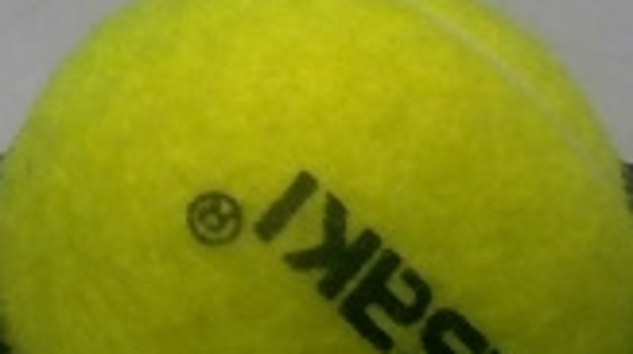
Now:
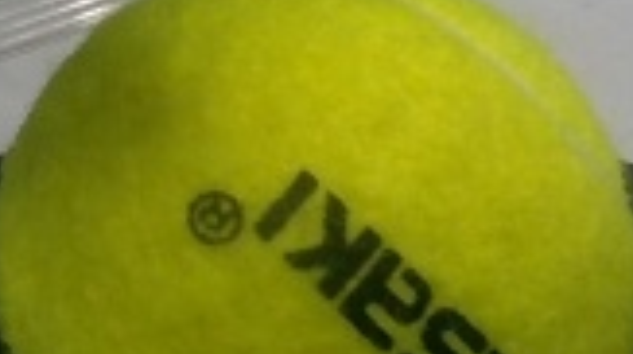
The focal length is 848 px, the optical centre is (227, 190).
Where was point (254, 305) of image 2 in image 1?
moved
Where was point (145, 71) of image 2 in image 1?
moved
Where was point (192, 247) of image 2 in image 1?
moved
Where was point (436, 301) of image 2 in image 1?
moved
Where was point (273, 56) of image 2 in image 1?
moved
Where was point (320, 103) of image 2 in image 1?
moved
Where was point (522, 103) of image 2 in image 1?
moved
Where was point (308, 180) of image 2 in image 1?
moved
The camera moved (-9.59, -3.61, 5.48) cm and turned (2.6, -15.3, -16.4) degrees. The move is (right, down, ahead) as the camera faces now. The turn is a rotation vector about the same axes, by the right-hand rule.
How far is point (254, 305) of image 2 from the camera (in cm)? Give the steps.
Match in image 1: it moved, so can't triangulate
Depth ~ 6.6 cm
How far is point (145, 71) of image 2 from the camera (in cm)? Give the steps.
Match in image 1: it moved, so can't triangulate
Depth ~ 7.2 cm
